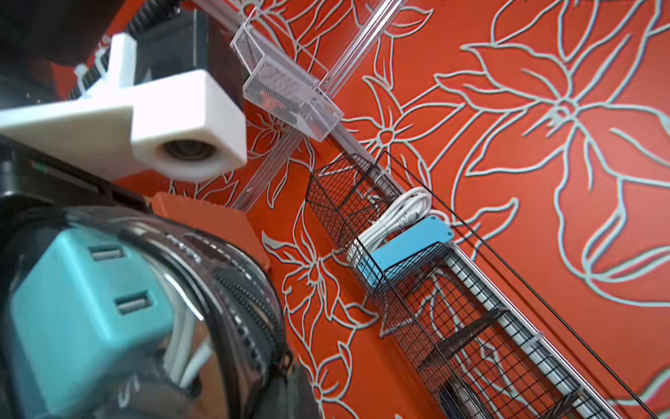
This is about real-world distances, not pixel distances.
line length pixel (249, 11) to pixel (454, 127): 463 millimeters
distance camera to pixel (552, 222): 551 millimeters
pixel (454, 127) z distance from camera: 669 millimeters
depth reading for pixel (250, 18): 657 millimeters
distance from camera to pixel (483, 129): 636 millimeters
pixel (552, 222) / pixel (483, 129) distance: 184 millimeters
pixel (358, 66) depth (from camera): 845 millimeters
